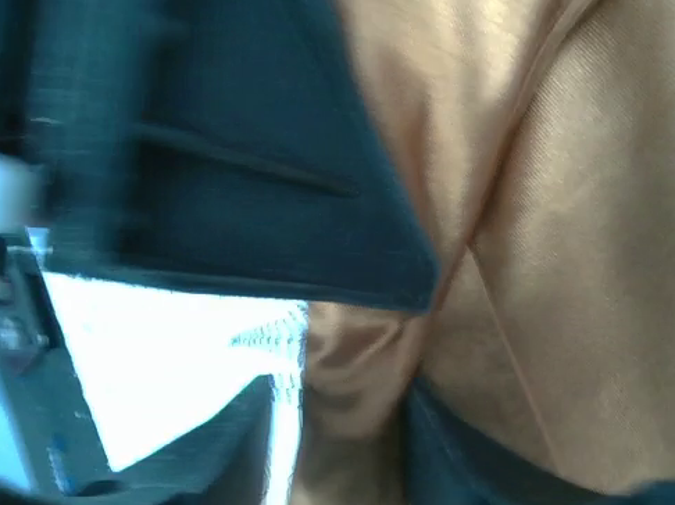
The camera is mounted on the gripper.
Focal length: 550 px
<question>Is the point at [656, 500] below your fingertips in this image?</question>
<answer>yes</answer>
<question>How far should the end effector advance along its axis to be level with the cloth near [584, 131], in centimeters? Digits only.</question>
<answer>2.6</answer>
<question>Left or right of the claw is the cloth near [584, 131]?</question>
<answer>right</answer>
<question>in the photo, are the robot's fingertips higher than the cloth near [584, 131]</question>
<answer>no</answer>
